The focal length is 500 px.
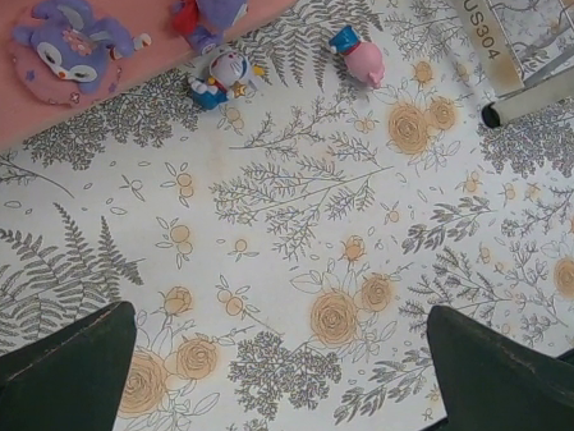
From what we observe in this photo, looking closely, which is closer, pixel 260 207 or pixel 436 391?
pixel 260 207

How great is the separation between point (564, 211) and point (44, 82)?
0.460 metres

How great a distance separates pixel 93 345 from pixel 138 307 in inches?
7.98

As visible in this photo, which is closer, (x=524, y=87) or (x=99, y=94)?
(x=99, y=94)

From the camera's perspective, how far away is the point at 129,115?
0.332 meters

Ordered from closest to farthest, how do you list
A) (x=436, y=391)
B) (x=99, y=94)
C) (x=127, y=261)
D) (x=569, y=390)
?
1. (x=569, y=390)
2. (x=99, y=94)
3. (x=127, y=261)
4. (x=436, y=391)

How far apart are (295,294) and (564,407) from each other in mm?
286

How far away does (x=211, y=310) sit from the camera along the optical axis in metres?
0.331

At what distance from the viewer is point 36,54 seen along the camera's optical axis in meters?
0.258

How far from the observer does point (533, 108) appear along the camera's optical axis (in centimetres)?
42.7

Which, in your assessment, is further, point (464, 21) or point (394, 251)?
point (464, 21)

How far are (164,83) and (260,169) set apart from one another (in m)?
0.087

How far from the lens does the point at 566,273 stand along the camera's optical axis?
477mm

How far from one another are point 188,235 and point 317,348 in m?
0.123

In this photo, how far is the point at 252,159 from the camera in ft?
1.190

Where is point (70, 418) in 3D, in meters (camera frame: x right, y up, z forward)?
(-0.046, -0.043, 0.103)

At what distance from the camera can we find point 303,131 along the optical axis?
0.384m

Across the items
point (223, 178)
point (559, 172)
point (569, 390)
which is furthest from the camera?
point (559, 172)

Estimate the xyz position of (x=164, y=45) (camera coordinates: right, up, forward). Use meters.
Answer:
(-0.076, 0.105, 0.319)

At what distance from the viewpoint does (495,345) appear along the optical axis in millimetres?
105

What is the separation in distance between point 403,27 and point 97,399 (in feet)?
1.345

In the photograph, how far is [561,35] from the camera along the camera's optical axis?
0.528 meters

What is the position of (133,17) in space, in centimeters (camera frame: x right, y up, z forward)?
(-9.3, 12.0, 31.3)
